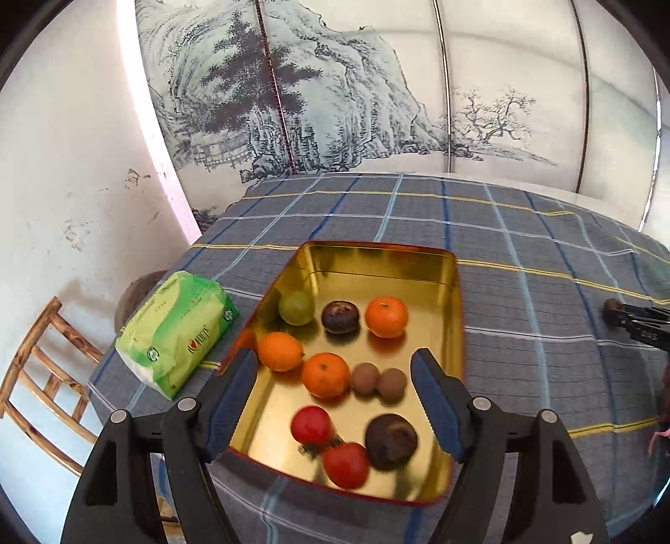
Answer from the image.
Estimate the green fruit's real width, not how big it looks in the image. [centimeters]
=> About 3.6 centimetres.
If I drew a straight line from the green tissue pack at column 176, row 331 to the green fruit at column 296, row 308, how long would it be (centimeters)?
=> Estimated: 12.5 centimetres.
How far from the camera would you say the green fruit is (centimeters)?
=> Somewhere near 25.0 centimetres.
